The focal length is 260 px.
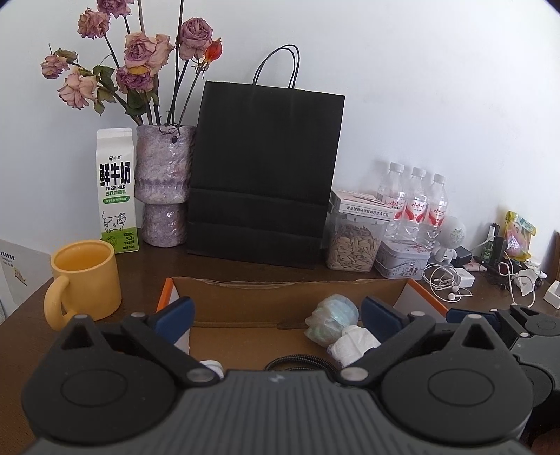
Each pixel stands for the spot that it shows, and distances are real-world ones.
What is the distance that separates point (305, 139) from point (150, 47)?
0.298m

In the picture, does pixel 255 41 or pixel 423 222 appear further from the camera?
pixel 423 222

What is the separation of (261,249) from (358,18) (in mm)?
567

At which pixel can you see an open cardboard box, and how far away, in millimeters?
[280, 291], 304 millimeters

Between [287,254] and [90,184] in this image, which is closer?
[287,254]

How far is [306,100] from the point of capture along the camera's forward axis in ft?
1.358

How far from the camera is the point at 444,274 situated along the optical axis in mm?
502

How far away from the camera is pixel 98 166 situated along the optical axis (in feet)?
1.186

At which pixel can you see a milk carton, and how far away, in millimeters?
(116,191), 396 millimeters

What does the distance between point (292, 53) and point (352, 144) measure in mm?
235

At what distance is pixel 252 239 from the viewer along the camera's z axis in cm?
48.4

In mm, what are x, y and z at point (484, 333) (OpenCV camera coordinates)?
(73, 37, 66)

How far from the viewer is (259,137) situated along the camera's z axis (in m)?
0.436

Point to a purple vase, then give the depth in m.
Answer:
(163, 185), 0.440 m

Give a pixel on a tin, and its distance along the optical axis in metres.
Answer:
[402,259], 0.481 metres

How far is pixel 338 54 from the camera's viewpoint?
473mm

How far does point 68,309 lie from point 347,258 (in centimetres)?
47.2

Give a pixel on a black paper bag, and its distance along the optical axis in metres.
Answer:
[262,172], 0.452 metres

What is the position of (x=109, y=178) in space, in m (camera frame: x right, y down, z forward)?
(-0.296, -0.087, 0.381)

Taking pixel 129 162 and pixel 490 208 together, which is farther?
pixel 490 208

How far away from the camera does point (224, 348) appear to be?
0.272m

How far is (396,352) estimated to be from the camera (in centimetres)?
6.7

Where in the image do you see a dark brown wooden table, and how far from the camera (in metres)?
[146, 270], 0.403 metres
